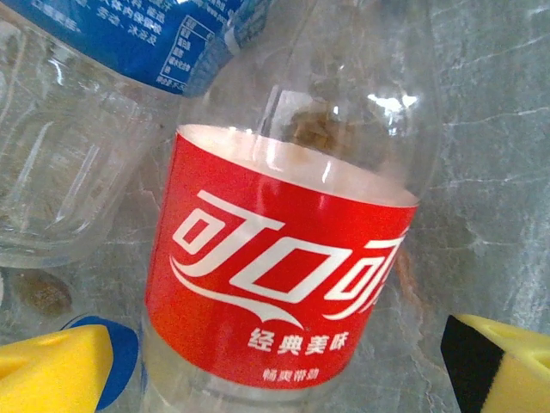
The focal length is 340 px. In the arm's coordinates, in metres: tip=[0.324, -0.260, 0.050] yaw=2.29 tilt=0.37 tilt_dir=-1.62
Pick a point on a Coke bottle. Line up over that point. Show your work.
Coke bottle: at (306, 152)
Spot straight below the gripper: (275, 332)
Gap right in the image ≈ 0.012 m
Gap up in the image ≈ 0.050 m
Image right, in the arm's axes = (cos(yaw), sin(yaw)) = (cos(2.29), sin(2.29)) = (-0.659, 0.752)
Image up, in the arm's axes = (-sin(yaw), cos(yaw)) = (-0.752, -0.659)
Move = gap right × image right + gap up × image up = 0.012 × (-0.659, 0.752) + 0.050 × (-0.752, -0.659) = (-0.046, -0.024) m
Target = tip + move = (0.324, -0.260) + (-0.046, -0.024) = (0.278, -0.284) m
Length of the move = √((-0.046)² + (-0.024)²) = 0.052 m
Lined up already (within 0.02 m)? 0.052 ≥ 0.02, so no
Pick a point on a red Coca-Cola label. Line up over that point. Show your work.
Red Coca-Cola label: at (270, 267)
Spot straight below the gripper: (275, 332)
Gap right in the image ≈ 0.007 m
Gap up in the image ≈ 0.030 m
Image right, in the arm's axes = (cos(yaw), sin(yaw)) = (cos(2.29), sin(2.29)) = (-0.659, 0.752)
Image up, in the arm's axes = (-sin(yaw), cos(yaw)) = (-0.752, -0.659)
Move = gap right × image right + gap up × image up = 0.007 × (-0.659, 0.752) + 0.030 × (-0.752, -0.659) = (-0.027, -0.015) m
Target = tip + move = (0.324, -0.260) + (-0.027, -0.015) = (0.297, -0.275) m
Length of the move = √((-0.027)² + (-0.015)²) = 0.031 m
Lined up already (within 0.02 m)? 0.031 ≥ 0.02, so no
